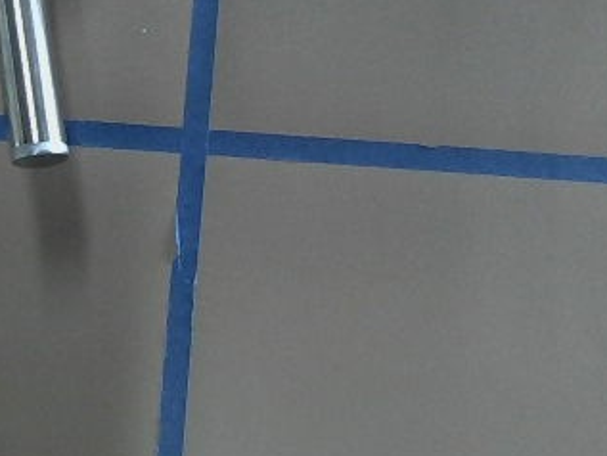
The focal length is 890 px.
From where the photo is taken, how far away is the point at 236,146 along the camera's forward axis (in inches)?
13.32

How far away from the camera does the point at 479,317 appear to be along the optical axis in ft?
1.125

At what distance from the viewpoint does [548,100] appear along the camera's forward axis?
347 mm

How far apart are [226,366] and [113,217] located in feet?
0.234

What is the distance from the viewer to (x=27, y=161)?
279 mm

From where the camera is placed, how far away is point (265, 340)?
337mm

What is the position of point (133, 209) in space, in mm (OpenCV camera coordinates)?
(-65, -7, 335)

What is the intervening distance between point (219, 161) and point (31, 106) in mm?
83

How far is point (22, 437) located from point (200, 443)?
6.7cm

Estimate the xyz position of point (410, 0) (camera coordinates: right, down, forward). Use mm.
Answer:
(41, -88, 344)

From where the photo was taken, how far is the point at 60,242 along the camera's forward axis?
13.12 inches

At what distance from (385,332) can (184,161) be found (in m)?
0.100

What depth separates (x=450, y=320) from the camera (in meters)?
0.342

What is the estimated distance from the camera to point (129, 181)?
335 mm

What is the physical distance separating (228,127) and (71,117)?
6.1 cm

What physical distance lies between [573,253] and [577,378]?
47 mm

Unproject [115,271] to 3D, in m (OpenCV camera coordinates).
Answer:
(-0.072, 0.016, 0.334)

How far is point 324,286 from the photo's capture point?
1.113ft
